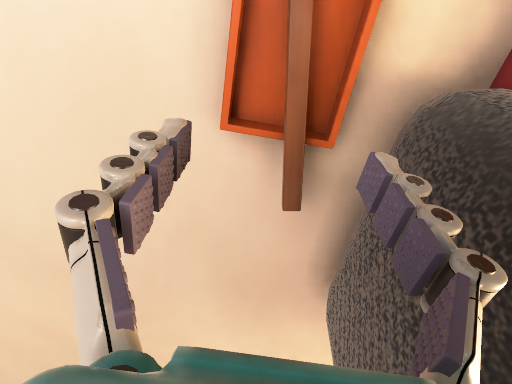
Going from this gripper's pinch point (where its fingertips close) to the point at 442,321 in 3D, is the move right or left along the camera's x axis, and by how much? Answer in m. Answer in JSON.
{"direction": "right", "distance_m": 0.036}

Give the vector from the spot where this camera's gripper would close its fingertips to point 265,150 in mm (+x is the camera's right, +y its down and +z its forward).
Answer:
(0, -35, 204)

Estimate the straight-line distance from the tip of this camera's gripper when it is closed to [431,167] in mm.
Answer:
145

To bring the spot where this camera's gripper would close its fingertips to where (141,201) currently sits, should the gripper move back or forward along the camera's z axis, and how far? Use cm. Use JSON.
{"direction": "back", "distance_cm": 5.1}

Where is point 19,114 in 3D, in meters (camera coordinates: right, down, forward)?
(-0.269, -0.088, 0.344)

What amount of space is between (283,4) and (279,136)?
117 millimetres

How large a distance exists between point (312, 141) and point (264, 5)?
0.13 metres

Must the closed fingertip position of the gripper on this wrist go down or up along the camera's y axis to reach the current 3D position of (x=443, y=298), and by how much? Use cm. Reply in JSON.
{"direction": "down", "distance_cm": 4.3}

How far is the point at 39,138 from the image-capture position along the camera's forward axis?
35.9cm

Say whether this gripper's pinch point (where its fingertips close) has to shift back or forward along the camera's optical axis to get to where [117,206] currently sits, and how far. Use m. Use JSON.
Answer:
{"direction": "back", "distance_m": 0.050}

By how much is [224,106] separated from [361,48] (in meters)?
0.13

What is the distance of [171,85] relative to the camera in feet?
1.04

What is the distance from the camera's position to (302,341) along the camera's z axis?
560 millimetres

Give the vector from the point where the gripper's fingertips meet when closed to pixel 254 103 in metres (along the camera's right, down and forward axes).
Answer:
(-0.012, -0.079, 0.167)

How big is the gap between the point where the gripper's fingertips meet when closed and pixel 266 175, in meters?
0.22

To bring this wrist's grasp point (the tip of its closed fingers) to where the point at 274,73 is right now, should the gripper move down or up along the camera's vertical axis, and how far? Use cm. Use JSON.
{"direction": "up", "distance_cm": 10.4}

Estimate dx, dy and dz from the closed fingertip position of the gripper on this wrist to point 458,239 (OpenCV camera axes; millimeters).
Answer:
(114, 42, 38)

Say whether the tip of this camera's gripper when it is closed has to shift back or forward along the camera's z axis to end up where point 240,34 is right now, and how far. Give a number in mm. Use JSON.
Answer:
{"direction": "forward", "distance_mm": 133}

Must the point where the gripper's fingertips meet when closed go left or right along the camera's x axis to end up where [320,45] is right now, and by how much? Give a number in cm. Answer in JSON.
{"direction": "right", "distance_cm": 5.0}

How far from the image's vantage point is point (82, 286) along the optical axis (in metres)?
0.07
